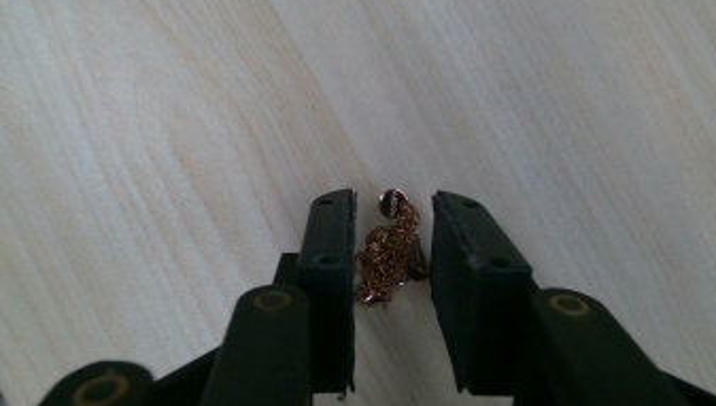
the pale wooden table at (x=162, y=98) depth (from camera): 11 cm
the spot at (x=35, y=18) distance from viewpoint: 11 cm
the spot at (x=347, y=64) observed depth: 12 cm
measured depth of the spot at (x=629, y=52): 12 cm
